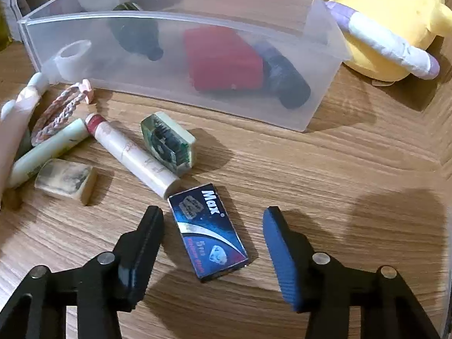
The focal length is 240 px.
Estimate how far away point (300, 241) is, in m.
0.085
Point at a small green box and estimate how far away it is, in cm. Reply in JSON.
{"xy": [169, 142], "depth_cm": 13.3}
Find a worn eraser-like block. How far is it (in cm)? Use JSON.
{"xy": [65, 179], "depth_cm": 12.6}
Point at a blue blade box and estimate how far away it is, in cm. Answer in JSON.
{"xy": [208, 232], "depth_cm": 11.7}
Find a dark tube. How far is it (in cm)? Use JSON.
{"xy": [285, 79], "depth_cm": 13.8}
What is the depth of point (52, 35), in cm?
14.4
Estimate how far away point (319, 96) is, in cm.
14.1
